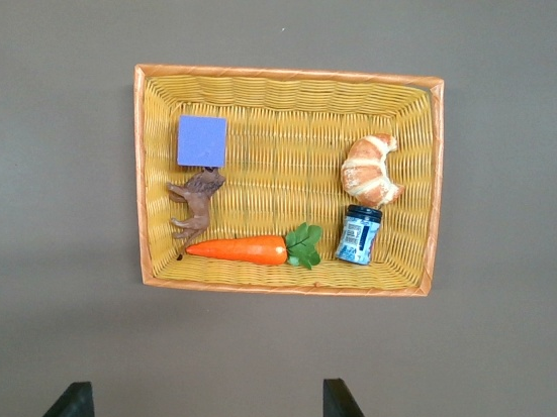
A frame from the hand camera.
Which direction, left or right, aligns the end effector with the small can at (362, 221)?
right

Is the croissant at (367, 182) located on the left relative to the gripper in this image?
Nope

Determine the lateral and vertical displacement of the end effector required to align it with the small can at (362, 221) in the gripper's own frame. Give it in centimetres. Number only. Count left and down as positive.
[-18.6, -4.7]

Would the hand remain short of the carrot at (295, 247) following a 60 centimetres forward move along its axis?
Nope

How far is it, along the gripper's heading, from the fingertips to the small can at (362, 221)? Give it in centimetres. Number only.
37.3

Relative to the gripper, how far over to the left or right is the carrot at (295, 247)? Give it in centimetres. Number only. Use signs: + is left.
-9.8

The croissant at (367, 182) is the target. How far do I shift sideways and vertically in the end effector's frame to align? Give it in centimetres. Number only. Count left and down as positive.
[-19.0, -10.0]

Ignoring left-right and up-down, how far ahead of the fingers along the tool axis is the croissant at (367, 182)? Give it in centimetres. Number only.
37.0

